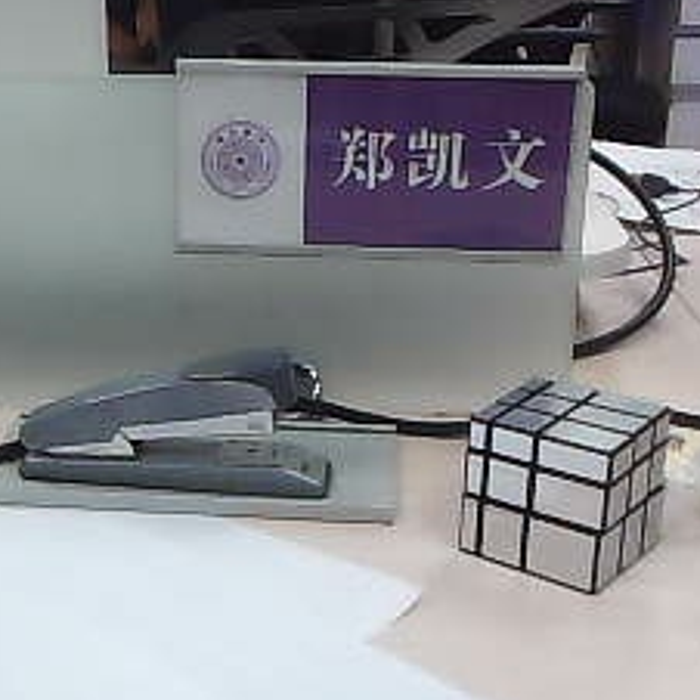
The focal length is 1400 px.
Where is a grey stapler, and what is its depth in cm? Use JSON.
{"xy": [196, 428], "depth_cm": 60.3}
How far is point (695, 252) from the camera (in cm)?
96.0
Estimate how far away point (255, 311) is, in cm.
68.2
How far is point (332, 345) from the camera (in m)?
0.69
